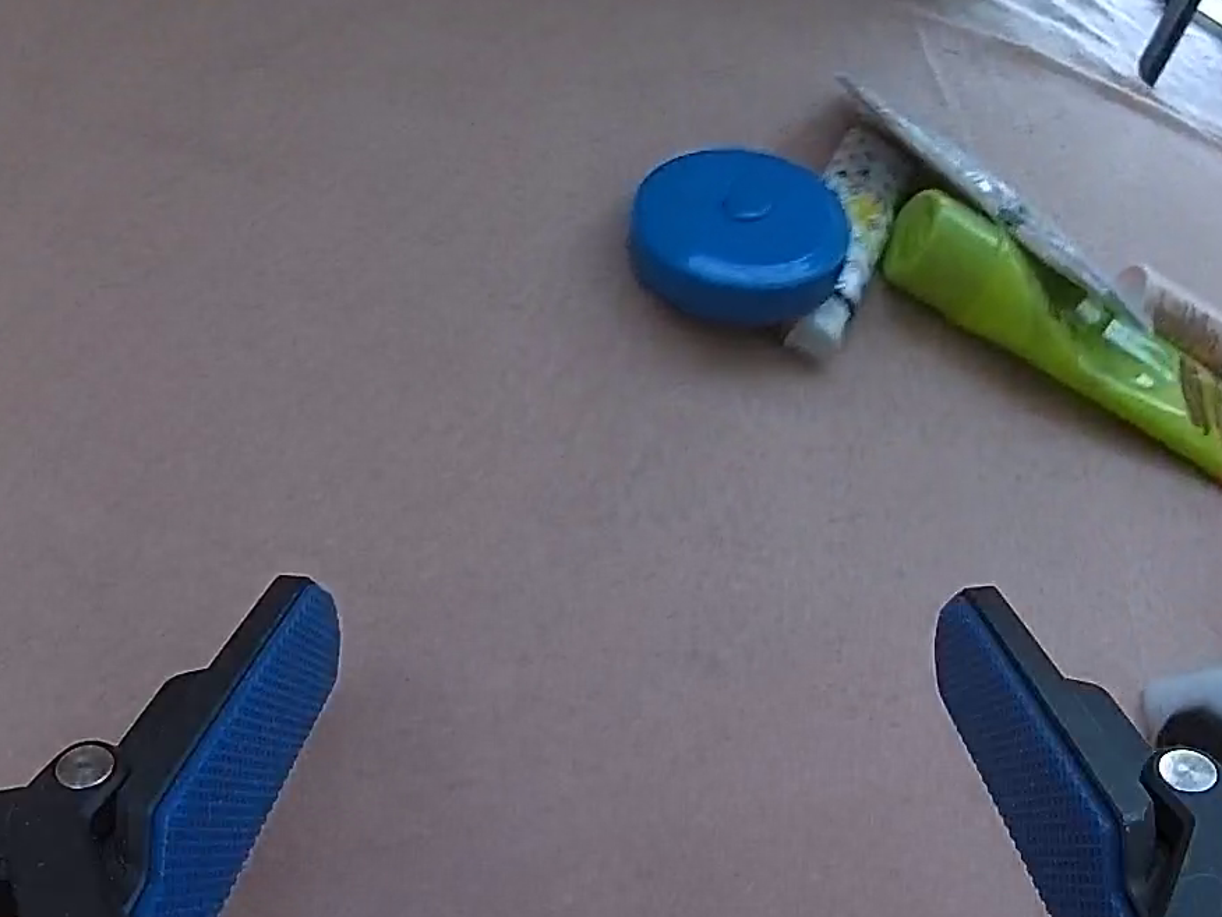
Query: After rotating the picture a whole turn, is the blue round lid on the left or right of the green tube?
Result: Left
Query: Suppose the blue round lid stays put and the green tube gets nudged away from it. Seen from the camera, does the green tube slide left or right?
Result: Right
